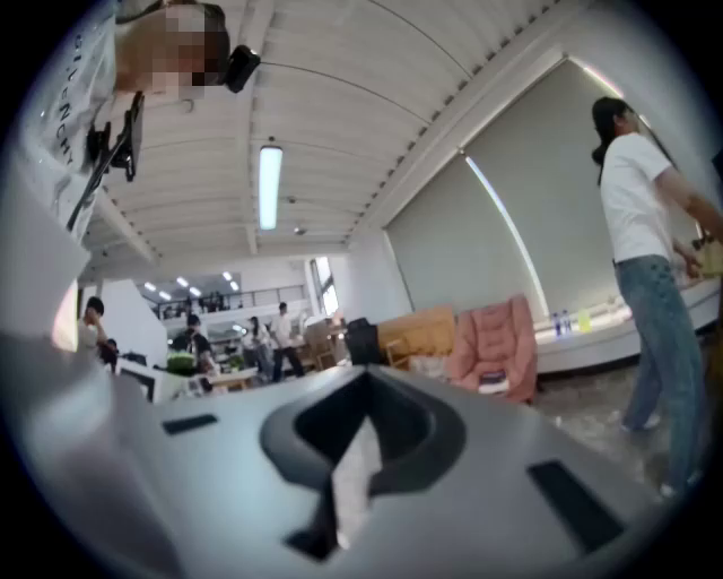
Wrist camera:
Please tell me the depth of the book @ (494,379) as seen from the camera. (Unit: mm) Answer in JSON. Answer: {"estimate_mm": 830}
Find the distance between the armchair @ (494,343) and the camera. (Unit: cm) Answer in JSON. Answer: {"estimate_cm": 113.4}
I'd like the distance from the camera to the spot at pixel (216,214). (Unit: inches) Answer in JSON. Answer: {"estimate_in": 68.4}
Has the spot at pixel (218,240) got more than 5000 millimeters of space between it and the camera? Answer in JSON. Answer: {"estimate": false}
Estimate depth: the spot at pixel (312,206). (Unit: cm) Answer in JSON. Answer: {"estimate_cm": 231.9}
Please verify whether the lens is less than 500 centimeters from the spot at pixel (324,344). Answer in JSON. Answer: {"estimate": true}
